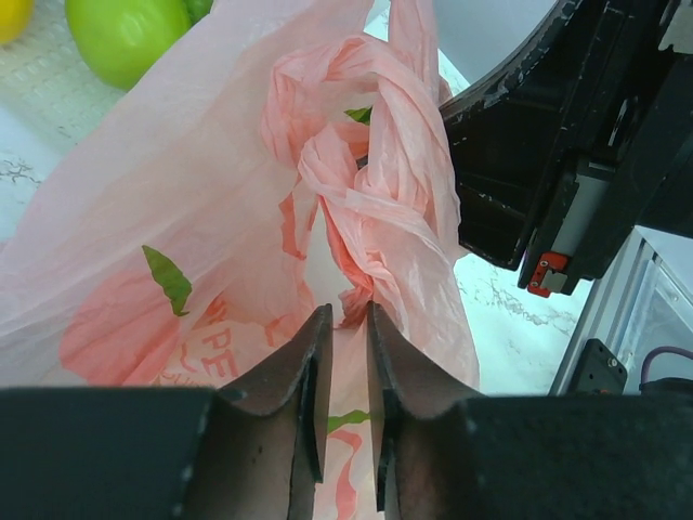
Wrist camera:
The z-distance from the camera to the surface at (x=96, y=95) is 32.0 cm.
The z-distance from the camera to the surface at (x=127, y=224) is 18.7 cm.
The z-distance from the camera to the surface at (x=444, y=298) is 15.6 cm.
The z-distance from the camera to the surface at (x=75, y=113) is 31.1 cm.
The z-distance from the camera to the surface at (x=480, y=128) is 14.2 cm.
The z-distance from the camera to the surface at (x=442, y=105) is 16.6 cm.
